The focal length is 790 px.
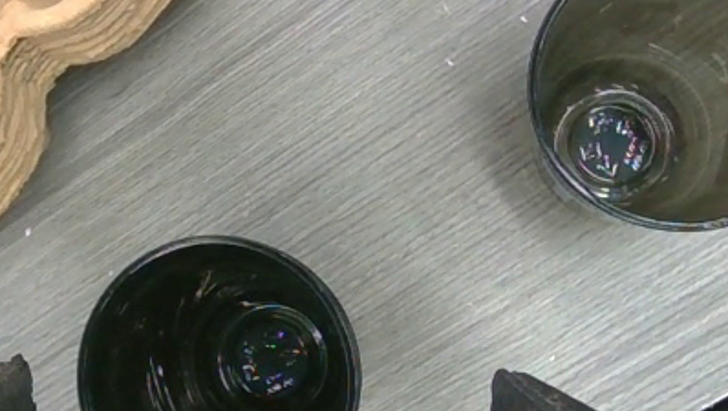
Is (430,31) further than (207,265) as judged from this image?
Yes

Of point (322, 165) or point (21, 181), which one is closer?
point (21, 181)

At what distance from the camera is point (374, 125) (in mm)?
347

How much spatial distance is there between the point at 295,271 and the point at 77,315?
0.522 feet

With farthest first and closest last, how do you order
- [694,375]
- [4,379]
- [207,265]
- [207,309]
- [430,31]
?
[430,31] > [694,375] > [207,309] > [207,265] > [4,379]

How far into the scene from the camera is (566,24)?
26.9 centimetres

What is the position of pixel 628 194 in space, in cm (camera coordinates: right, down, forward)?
(10.4, -0.3, 33.2)

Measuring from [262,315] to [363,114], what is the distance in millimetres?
97

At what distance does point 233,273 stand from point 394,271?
0.09 m

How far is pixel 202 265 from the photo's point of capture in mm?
259

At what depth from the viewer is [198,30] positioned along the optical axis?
0.36 meters

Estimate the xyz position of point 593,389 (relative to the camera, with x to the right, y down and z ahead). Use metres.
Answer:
(0.092, 0.075, 0.326)

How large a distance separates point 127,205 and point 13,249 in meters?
0.06

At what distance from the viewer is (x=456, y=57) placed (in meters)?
0.35

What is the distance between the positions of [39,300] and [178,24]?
141 millimetres

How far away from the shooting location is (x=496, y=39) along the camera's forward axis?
34.8 centimetres

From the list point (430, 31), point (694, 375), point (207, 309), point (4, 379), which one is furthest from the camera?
point (430, 31)

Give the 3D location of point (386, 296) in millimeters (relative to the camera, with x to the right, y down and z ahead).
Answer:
(9, 39, 337)

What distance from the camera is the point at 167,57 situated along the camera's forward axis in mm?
358

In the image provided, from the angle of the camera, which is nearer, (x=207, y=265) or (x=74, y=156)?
(x=207, y=265)

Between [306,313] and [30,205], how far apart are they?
144mm

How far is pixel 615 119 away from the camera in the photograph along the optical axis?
0.34m

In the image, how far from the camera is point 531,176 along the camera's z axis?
1.114 feet
